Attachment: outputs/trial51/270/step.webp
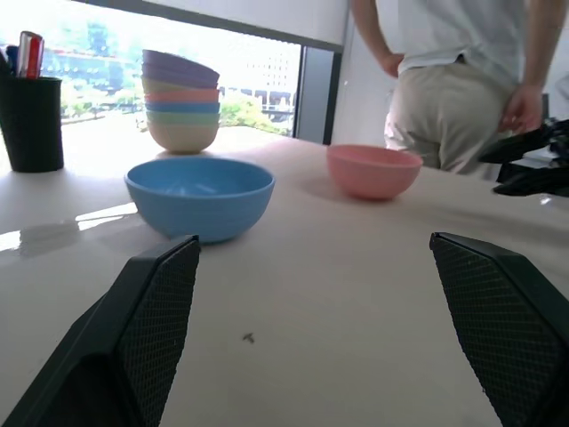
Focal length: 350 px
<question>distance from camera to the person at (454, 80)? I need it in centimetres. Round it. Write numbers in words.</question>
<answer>Ninety-one centimetres.</answer>
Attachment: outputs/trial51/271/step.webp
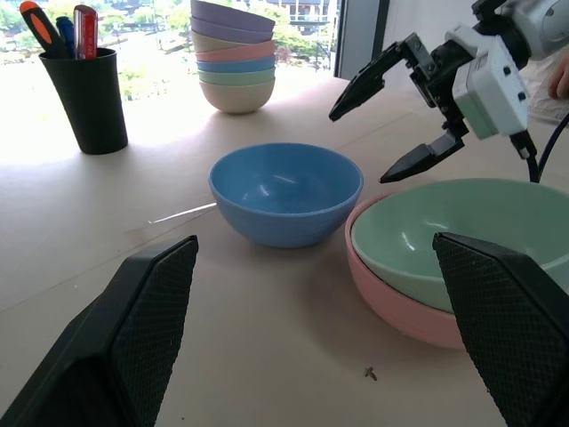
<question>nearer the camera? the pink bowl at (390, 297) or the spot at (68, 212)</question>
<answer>The pink bowl at (390, 297).</answer>
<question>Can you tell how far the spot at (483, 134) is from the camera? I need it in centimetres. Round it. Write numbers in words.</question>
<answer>Twenty-two centimetres.</answer>
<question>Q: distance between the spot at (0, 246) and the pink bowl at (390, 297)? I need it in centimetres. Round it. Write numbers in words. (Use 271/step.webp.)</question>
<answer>Thirty-three centimetres.</answer>
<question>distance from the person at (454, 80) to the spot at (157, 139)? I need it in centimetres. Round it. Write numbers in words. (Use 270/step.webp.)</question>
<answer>Seventy-six centimetres.</answer>
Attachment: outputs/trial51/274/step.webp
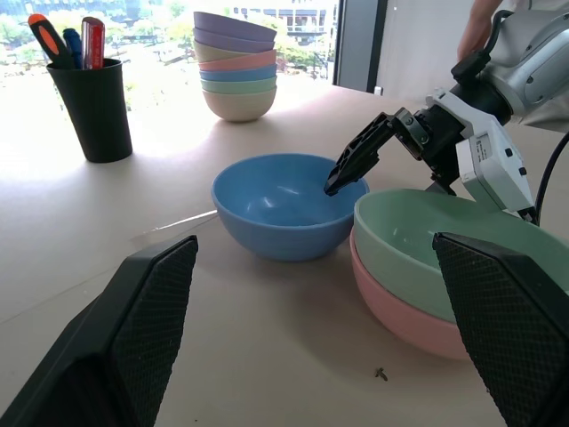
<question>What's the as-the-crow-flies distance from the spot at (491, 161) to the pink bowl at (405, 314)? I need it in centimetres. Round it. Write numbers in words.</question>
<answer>Ten centimetres.</answer>
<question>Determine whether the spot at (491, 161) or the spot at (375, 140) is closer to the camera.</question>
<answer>The spot at (491, 161).</answer>
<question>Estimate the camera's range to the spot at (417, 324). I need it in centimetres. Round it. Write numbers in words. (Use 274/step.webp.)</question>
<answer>Nineteen centimetres.</answer>
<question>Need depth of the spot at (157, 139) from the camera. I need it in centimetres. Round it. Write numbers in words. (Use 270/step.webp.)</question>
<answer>Sixty centimetres.</answer>
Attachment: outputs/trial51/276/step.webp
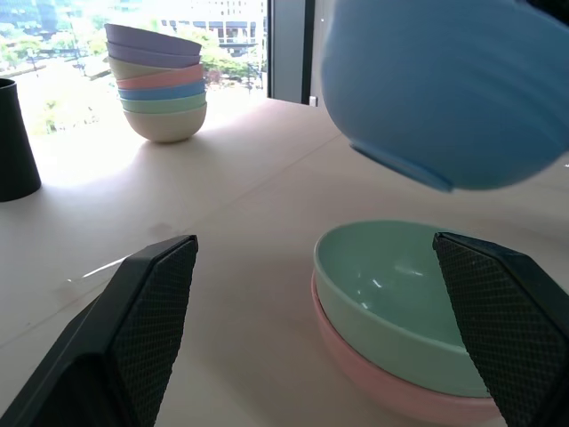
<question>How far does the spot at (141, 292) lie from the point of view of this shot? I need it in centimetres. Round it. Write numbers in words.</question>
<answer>Seven centimetres.</answer>
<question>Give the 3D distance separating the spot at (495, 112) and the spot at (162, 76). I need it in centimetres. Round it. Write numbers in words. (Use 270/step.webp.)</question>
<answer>Eighty-one centimetres.</answer>
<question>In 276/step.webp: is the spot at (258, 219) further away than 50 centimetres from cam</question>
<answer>No.</answer>
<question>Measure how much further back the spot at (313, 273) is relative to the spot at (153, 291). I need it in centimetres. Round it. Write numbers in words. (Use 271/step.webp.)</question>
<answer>Twenty centimetres.</answer>
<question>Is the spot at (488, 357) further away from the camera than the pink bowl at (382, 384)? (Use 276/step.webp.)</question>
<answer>No.</answer>
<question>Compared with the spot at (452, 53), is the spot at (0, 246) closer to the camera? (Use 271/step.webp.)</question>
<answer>No.</answer>
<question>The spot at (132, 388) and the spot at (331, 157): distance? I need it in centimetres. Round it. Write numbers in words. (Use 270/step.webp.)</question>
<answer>Forty-one centimetres.</answer>
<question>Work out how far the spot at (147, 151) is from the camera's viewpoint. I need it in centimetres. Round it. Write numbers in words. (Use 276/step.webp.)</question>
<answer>Fifty-three centimetres.</answer>
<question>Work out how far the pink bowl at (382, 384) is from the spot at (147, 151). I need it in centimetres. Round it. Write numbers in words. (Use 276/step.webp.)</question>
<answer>Forty-eight centimetres.</answer>
